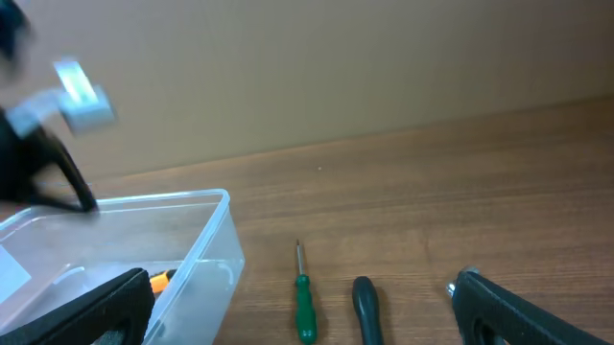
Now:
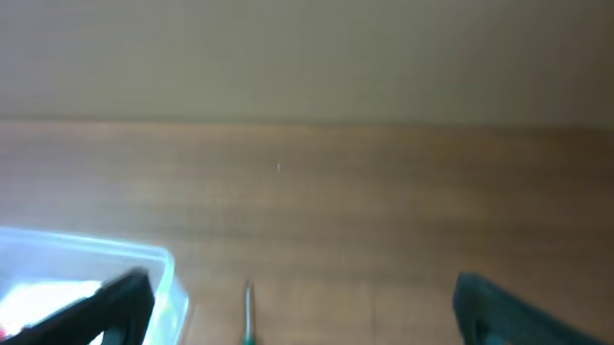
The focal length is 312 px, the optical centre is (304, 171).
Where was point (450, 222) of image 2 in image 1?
[491, 176]
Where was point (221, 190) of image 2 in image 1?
[269, 189]
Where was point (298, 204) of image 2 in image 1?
[339, 187]
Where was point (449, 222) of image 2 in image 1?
[490, 176]
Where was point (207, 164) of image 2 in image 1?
[257, 176]
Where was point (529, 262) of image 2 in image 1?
[587, 190]
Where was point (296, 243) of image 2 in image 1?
[341, 212]
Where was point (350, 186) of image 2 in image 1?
[386, 169]
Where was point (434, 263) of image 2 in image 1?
[481, 206]
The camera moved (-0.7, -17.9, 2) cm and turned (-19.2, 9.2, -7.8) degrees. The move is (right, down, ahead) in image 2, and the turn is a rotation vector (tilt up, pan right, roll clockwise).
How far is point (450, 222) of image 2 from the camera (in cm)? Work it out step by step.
Same point in image 1: (491, 176)
Lens distortion: small
Corrected for the turn = (491, 176) rotated by (19.2, -9.2, 7.8) degrees = (438, 94)
Shift in y = 94 - 222 = -128 px
Pixels from centre = 94 - 171 = -77 px
Depth = (focal length * move down - pixels from centre * move ahead) / shift = (312 * (-17.9) - (-77) * 2) / (-128) = (-5584.8 - (-154)) / (-128) = -5430.8 / (-128) = 42.4 cm
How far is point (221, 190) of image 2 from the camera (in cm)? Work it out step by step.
Same point in image 1: (269, 189)
Lens distortion: small
Corrected for the turn = (269, 189) rotated by (19.2, -9.2, 7.8) degrees = (219, 72)
Shift in y = 72 - 190 = -118 px
Pixels from centre = 72 - 171 = -99 px
Depth = (focal length * move down - pixels from centre * move ahead) / shift = (312 * (-17.9) - (-99) * 2) / (-118) = (-5584.8 - (-198)) / (-118) = -5386.8 / (-118) = 45.7 cm
